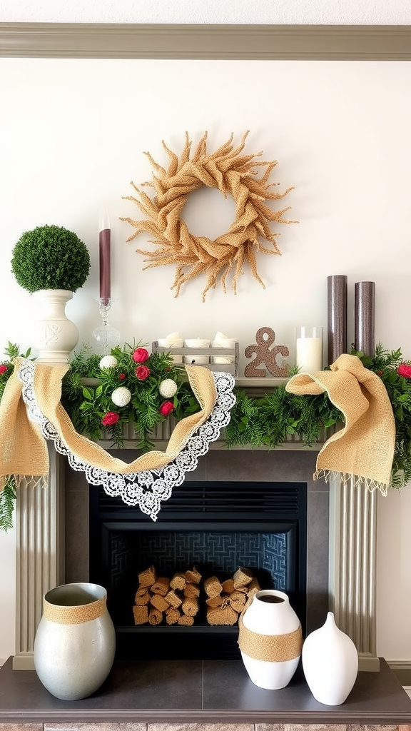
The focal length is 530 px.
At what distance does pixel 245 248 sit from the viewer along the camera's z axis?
188 cm

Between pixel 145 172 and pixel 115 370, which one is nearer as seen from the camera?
pixel 115 370

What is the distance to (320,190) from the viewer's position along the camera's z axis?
6.28 ft

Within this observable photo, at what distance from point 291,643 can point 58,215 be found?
164 cm

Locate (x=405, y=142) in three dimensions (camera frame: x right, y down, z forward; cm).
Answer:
(72, -80, 191)

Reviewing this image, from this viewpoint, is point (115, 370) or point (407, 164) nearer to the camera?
point (115, 370)

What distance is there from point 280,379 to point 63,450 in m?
0.72

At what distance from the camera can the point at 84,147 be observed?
1908 millimetres

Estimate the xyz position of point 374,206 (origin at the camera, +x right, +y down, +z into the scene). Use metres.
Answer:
(0.61, -0.57, 1.91)

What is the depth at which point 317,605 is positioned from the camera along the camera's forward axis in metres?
1.90

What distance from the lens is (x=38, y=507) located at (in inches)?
70.4

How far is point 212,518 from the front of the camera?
1.88 metres

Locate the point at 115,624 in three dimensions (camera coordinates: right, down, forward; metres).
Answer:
(-0.33, 0.93, 1.91)

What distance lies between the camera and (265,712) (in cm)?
155

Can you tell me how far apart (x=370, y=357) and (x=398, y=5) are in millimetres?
1234

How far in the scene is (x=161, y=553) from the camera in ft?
6.70

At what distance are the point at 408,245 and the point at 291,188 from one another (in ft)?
1.56

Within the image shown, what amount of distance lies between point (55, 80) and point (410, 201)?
135cm

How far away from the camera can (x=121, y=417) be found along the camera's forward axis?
1639 mm

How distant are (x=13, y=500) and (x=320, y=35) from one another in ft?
6.38
